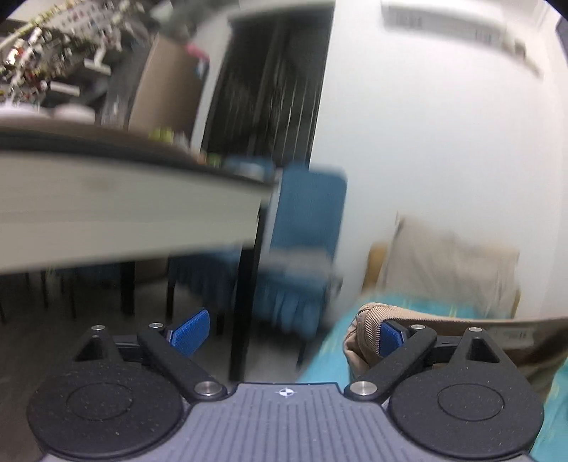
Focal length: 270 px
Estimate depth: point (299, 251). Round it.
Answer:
Approximately 146 cm.
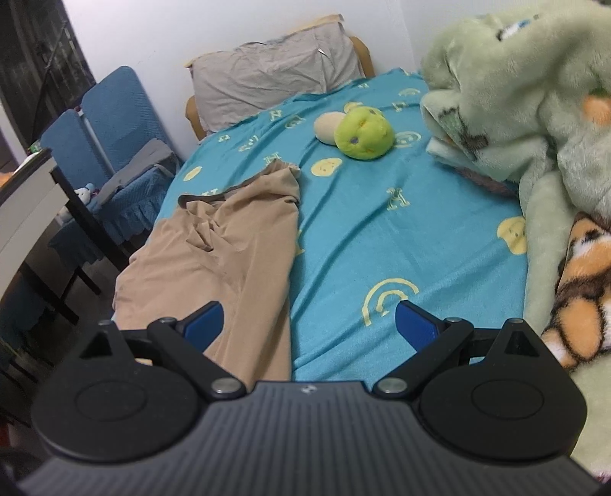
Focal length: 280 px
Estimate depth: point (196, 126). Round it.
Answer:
Approximately 114 cm.
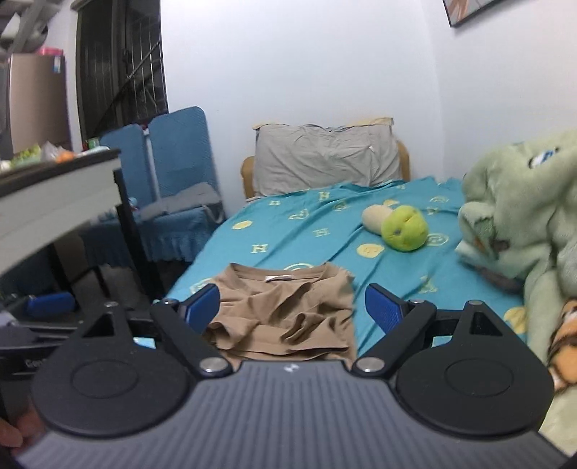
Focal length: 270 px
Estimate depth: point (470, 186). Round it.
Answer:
Approximately 48 cm.
